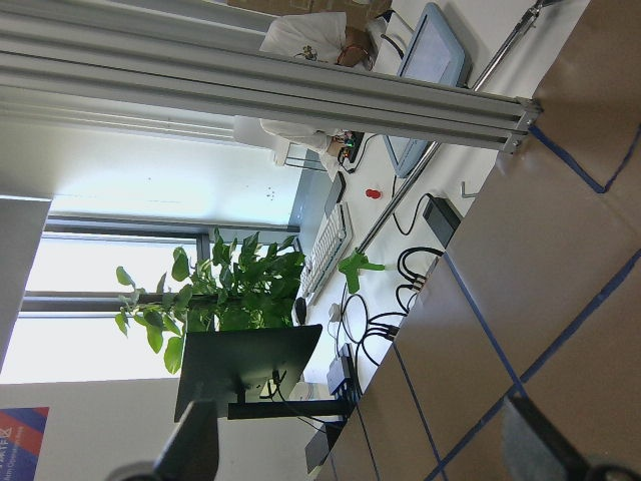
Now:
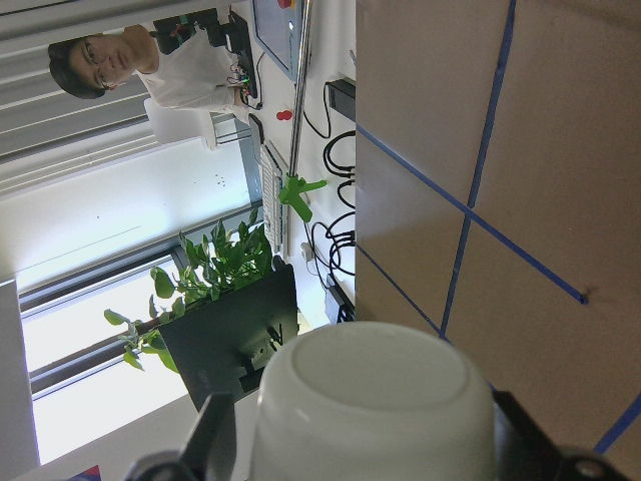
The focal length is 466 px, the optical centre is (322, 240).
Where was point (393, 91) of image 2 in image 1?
[493, 249]
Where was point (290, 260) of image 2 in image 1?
[314, 310]
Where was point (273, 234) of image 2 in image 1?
[309, 281]
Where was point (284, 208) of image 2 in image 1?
[332, 266]
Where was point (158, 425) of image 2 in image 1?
[119, 395]
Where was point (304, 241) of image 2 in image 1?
[337, 302]
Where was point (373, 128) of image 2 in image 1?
[458, 262]
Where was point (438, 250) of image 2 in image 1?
[472, 395]
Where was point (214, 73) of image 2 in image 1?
[321, 122]
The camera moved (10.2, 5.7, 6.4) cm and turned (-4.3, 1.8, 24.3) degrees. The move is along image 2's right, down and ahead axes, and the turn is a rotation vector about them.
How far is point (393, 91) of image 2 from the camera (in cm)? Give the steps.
Match in image 1: (493, 249)
Lens distortion: small
Without the rotation = (493, 249) rotated by (4.3, -1.8, -24.3) degrees = (459, 147)
Shift in x = 459 - 393 = 66 px
Pixels from centre = 459 - 322 = 137 px
Depth = (focal length · move right - pixels from centre · move ahead) / shift = (466 · 10.2 - 137 · 6.4) / 66 = (4753.2 - 876.8) / 66 = 3876.4 / 66 = 58.7 cm
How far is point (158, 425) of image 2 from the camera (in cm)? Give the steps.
Match in image 1: (119, 395)
Lens distortion: small
Without the rotation = (119, 395) rotated by (4.3, -1.8, -24.3) degrees = (181, 431)
Shift in x = 181 - 158 = 23 px
Pixels from centre = 181 - 322 = -141 px
Depth = (focal length · move right - pixels from centre · move ahead) / shift = (466 · 10.2 - (-141) · 6.4) / 23 = (4753.2 - (-902.4)) / 23 = 5655.6 / 23 = 245.9 cm
